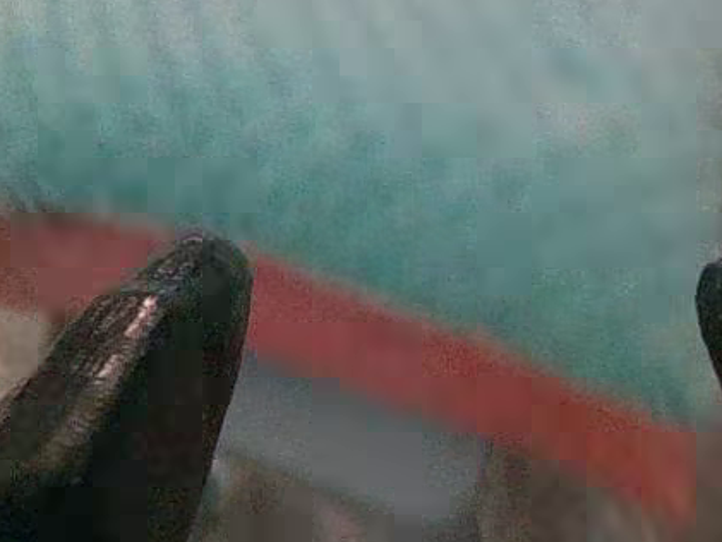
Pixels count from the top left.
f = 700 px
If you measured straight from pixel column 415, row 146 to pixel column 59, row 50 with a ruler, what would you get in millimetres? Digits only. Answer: 183
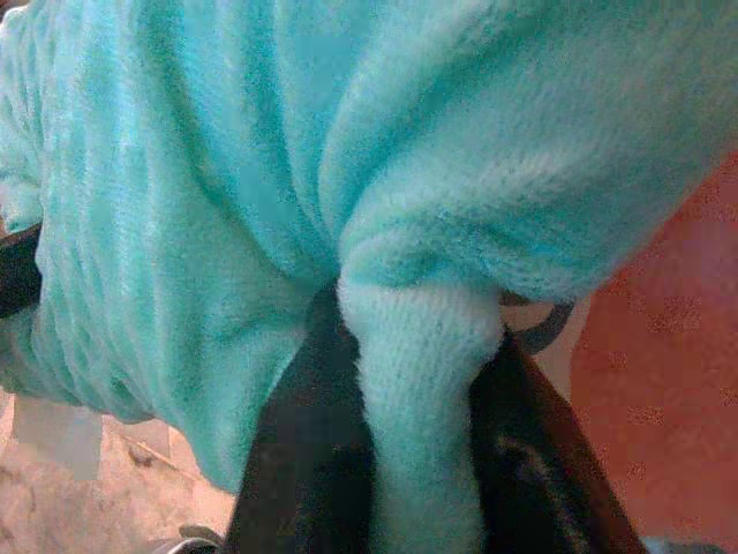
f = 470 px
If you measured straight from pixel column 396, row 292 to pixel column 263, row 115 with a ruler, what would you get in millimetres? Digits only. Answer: 39
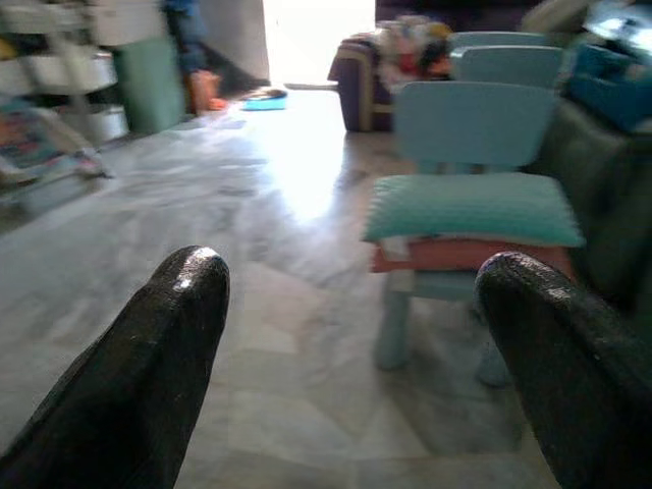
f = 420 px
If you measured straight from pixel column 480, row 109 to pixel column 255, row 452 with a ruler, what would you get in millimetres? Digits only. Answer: 979
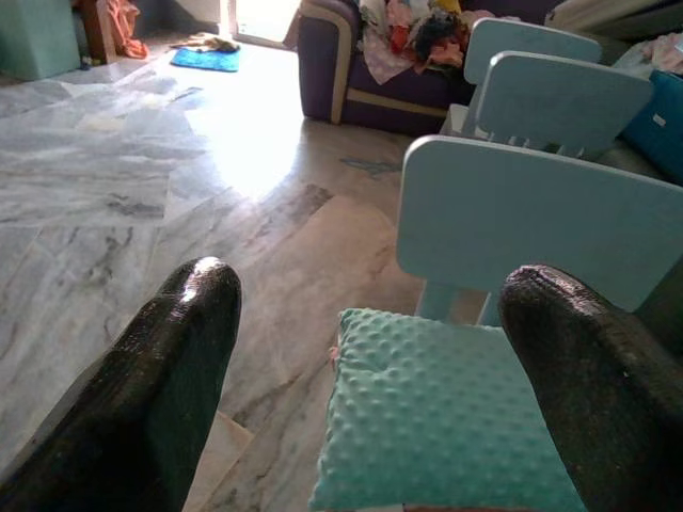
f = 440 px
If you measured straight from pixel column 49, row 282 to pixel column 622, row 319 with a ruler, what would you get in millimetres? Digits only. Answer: 1318
